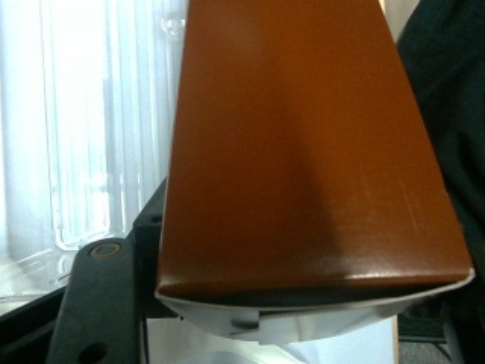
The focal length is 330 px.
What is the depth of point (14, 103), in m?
0.19
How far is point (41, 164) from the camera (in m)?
0.19
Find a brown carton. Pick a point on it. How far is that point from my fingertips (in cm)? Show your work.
Where the fingertips would meet: pixel (279, 204), depth ~ 11.4 cm
Brown carton: pixel (294, 152), depth ~ 7.5 cm
Forward = object depth - fingertip depth = 7.5 - 11.4 = -3.9 cm
Right of the fingertips ~ 0.0 cm
Down from the fingertips ~ -1.4 cm
Straight-line distance = sqrt(forward**2 + right**2 + down**2) = sqrt((-3.9)**2 + 0.0**2 + (-1.4)**2) = 4.1 cm
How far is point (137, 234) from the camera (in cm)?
8.3
